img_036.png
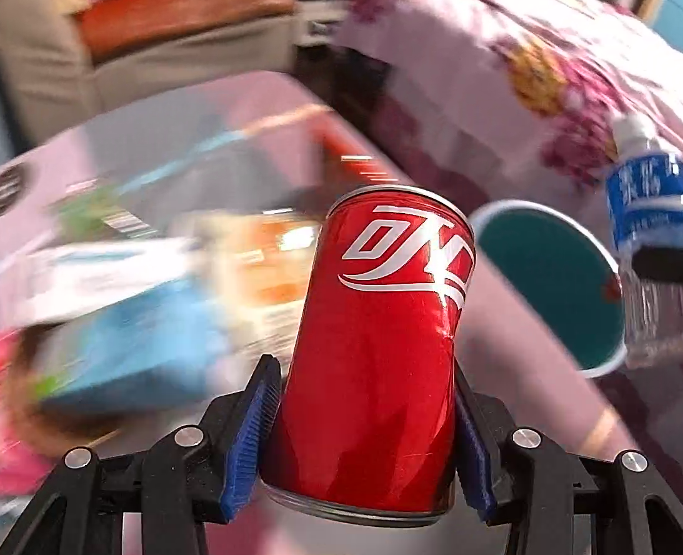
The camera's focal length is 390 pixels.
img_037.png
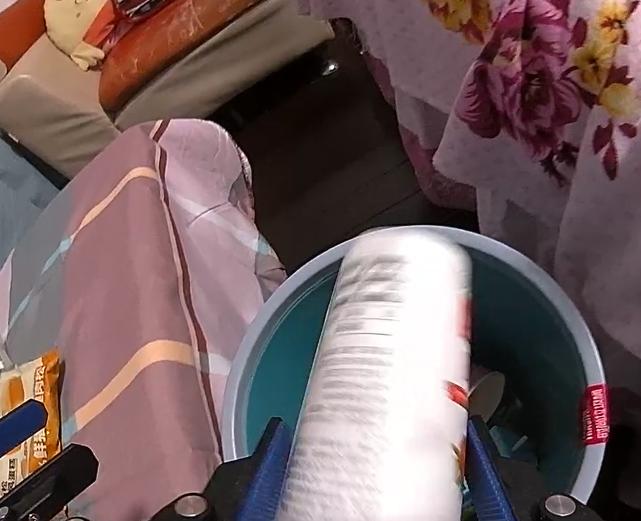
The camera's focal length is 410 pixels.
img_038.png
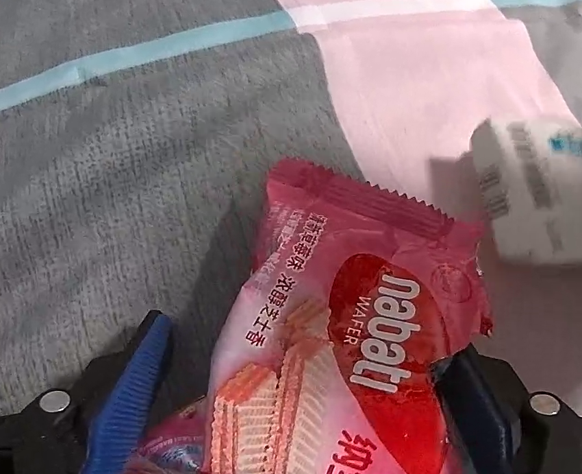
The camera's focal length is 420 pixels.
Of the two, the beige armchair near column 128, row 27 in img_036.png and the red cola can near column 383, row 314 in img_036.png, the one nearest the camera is the red cola can.
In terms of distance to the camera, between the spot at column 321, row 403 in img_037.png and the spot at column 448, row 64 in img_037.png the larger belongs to the spot at column 448, row 64 in img_037.png.
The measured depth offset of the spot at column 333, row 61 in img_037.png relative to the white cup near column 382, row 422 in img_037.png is 112.9 centimeters.
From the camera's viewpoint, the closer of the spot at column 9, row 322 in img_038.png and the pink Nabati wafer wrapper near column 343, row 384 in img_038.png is the pink Nabati wafer wrapper near column 343, row 384 in img_038.png.
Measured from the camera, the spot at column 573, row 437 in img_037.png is 18.7 centimeters away.
